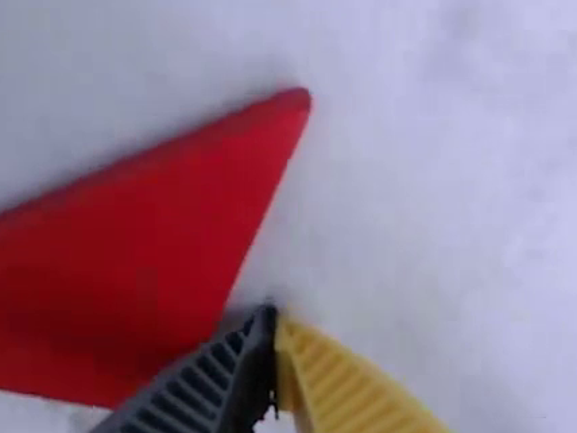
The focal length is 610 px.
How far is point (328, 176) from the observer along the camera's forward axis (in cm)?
10.6

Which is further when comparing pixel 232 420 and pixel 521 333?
pixel 521 333

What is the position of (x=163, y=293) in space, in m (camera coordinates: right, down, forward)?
(-0.023, 0.014, 0.112)

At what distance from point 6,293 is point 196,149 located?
0.042 metres

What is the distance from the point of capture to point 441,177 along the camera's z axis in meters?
0.109

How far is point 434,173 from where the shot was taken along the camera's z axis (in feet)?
0.355

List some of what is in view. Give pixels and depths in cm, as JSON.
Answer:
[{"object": "red triangle", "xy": [107, 256], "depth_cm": 10.5}]

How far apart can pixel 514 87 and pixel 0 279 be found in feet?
0.301

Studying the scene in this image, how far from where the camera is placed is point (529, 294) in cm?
12.4

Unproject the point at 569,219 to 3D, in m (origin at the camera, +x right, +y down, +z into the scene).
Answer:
(0.054, 0.001, 0.115)

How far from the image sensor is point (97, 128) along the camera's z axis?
0.097 m

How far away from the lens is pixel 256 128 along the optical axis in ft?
0.319

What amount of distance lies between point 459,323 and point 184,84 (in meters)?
0.075

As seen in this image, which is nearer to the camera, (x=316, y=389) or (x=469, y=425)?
(x=316, y=389)

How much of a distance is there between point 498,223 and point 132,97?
7.0cm

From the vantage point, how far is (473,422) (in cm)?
14.4

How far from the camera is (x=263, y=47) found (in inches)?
3.66

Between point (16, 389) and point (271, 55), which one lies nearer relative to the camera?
point (271, 55)
